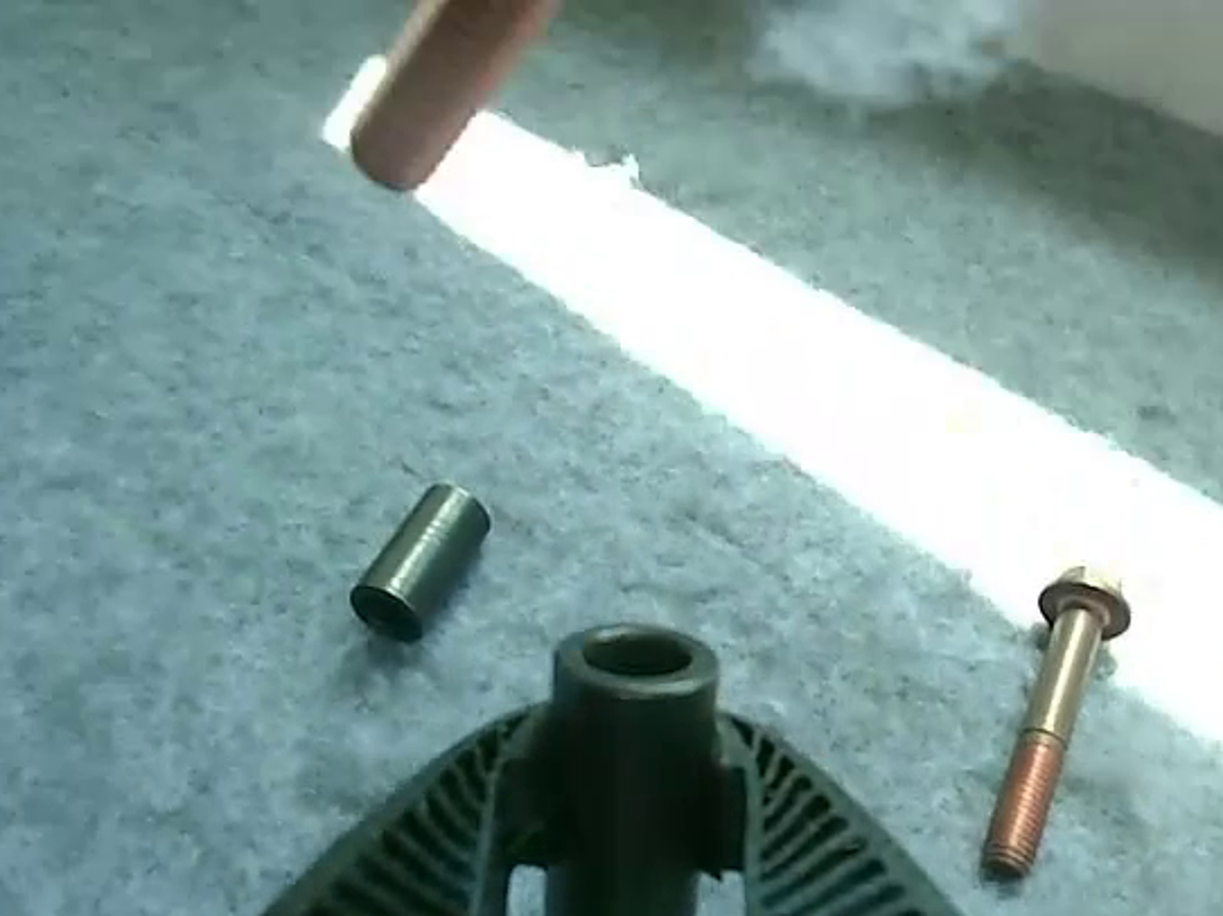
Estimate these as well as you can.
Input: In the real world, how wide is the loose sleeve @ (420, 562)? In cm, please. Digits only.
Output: 1.7
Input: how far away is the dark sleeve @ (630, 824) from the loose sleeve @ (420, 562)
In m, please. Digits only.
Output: 0.125
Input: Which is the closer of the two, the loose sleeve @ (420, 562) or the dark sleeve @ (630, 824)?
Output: dark sleeve
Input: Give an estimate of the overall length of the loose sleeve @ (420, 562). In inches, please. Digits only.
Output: 1.5
